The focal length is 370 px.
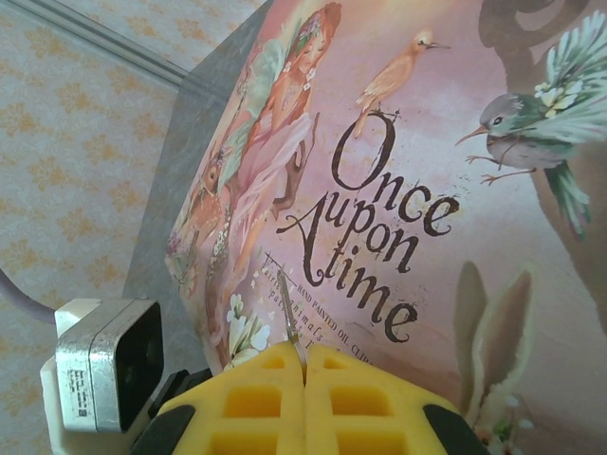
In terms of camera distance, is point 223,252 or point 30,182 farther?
point 30,182

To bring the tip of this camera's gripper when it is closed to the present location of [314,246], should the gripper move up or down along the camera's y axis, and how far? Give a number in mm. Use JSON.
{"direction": "up", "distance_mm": 27}

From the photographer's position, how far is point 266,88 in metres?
0.192

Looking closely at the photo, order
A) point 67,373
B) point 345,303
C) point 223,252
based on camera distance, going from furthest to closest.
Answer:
point 223,252, point 67,373, point 345,303

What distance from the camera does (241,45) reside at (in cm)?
49.6

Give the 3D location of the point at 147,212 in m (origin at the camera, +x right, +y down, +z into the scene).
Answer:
(-0.279, -0.020, 0.644)

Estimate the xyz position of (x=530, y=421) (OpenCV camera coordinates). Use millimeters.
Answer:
(43, 38, 71)

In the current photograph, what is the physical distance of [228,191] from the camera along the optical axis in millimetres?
194

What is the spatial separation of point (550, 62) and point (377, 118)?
5.2 centimetres

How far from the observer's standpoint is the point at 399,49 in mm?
125

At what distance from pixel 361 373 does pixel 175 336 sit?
382 mm

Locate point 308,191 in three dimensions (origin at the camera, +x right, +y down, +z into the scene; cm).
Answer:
(0.1, -1.3, 14.1)

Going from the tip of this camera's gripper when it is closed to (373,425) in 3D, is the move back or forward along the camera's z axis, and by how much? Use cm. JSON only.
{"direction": "back", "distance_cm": 3.4}

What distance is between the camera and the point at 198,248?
0.662 ft

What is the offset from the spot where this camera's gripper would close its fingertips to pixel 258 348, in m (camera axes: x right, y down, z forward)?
(-0.018, 0.010, 0.040)

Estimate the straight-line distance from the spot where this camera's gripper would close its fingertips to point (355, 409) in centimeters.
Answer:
2.2

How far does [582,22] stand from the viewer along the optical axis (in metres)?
0.079

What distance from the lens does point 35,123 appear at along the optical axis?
609 mm

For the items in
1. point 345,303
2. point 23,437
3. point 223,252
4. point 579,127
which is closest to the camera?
point 579,127

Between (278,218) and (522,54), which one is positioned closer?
(522,54)

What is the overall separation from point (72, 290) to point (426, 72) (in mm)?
702

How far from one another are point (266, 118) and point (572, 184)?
138 millimetres

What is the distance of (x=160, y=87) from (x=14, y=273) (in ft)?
1.382

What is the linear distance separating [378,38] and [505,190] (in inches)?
3.10

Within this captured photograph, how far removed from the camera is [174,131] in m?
0.653

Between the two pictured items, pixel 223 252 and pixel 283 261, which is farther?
pixel 223 252

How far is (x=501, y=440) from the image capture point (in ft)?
0.246
